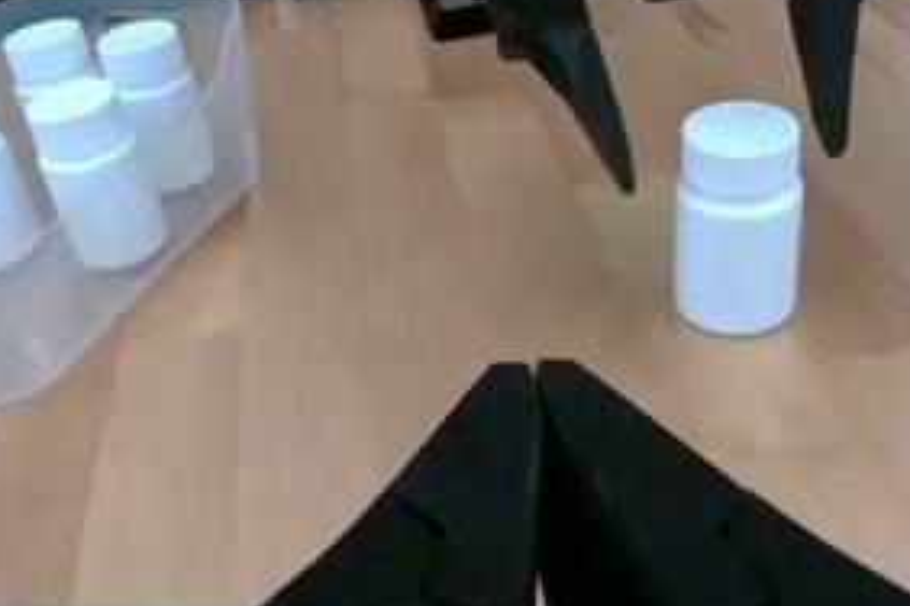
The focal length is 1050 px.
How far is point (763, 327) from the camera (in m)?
0.349
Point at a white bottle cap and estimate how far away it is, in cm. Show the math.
Pixel: (140, 46)
Opposite edges: (101, 54), (185, 54)
Span in the image = 185 - 101 = 84 px
Physical span: about 3.5 cm
Depth = focal length * physical span / span in the image = 1050 * 3.5 / 84 = 43.8 cm
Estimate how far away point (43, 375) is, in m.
0.380
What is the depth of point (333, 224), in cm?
44.7
